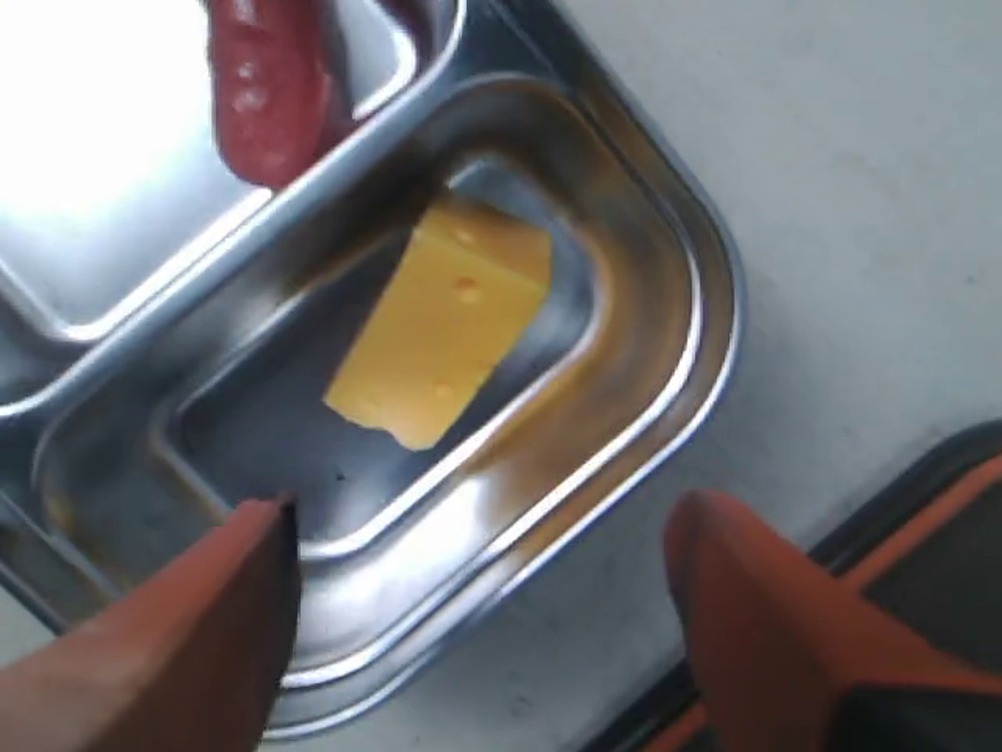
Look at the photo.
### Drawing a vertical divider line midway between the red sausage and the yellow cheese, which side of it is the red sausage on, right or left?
left

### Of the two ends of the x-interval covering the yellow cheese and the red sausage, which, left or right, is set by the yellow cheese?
right

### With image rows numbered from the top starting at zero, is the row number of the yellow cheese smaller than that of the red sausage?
no

